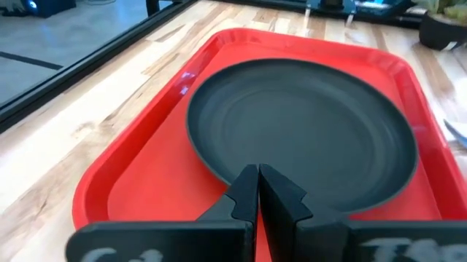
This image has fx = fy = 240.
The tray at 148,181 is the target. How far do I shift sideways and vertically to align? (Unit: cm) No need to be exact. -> 10 to the left / 7 down
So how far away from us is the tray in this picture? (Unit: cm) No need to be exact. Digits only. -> 24
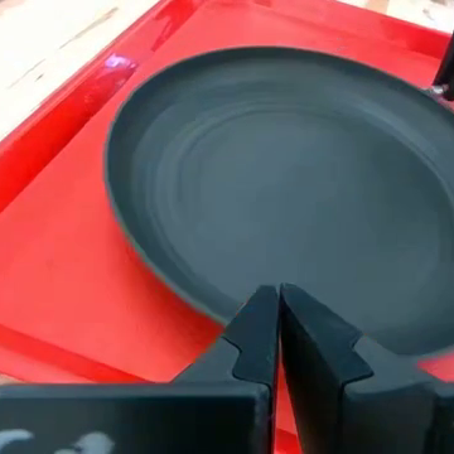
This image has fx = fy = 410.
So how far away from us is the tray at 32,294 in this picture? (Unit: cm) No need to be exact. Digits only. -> 20
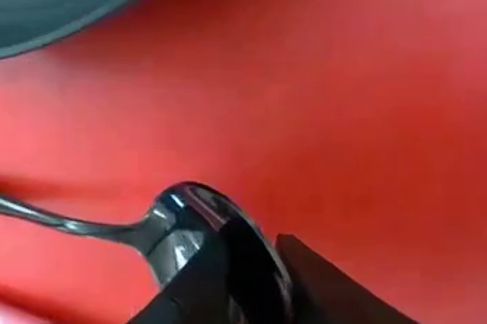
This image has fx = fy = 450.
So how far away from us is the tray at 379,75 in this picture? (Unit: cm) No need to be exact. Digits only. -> 11
